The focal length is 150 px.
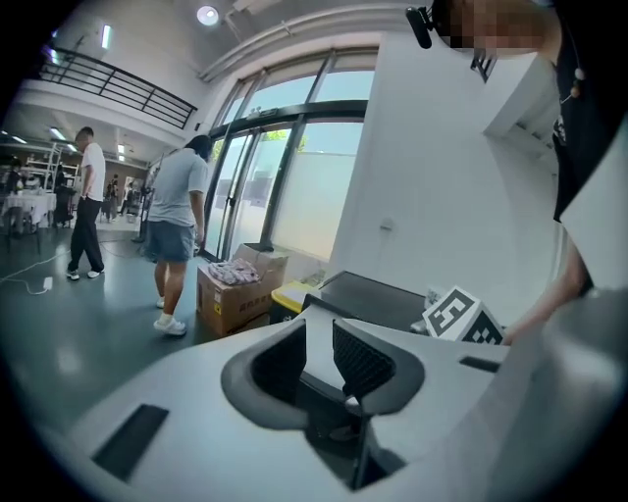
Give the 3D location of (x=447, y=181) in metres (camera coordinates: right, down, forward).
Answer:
(1.059, -0.532, 0.889)

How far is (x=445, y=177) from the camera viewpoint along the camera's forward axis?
892mm

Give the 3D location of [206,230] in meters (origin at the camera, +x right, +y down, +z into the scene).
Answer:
(-2.091, -0.335, 2.467)

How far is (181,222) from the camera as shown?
863 millimetres

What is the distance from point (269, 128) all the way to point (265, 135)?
128 mm

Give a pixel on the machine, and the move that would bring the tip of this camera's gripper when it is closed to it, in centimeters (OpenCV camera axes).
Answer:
[378, 300], offset (22.7, 14.3, 40.2)

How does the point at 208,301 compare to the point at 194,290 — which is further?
the point at 194,290

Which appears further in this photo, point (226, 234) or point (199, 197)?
point (226, 234)

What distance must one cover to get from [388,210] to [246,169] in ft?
7.016

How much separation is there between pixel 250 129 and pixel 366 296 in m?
3.027

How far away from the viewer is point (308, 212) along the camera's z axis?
1.679 metres

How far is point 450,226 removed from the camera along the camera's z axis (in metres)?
0.901

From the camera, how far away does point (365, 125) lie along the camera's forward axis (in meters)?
1.105

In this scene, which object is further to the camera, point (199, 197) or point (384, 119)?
point (384, 119)

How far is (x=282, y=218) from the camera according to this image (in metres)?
1.824

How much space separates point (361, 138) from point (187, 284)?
2476 millimetres

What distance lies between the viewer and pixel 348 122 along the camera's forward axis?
1509 millimetres

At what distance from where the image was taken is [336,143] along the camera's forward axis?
1.562 meters
